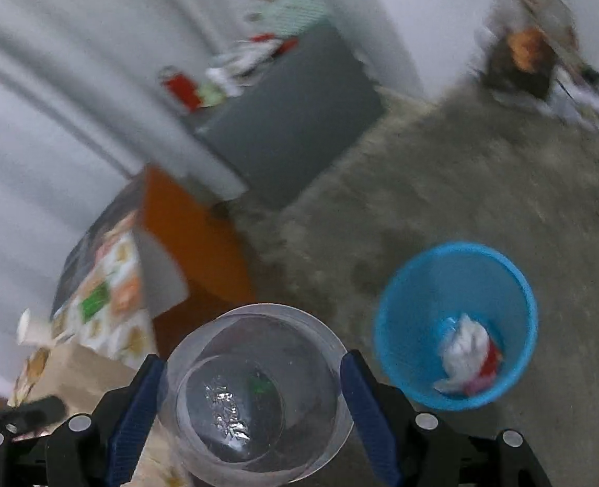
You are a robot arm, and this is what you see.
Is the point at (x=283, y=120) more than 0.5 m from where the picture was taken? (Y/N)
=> Y
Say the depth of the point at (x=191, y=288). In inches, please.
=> about 27 in
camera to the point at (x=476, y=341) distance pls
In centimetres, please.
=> about 51 cm
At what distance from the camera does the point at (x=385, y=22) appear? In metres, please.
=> about 0.80 m
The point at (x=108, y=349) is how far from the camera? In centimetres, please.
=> about 36 cm
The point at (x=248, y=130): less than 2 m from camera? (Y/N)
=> Y
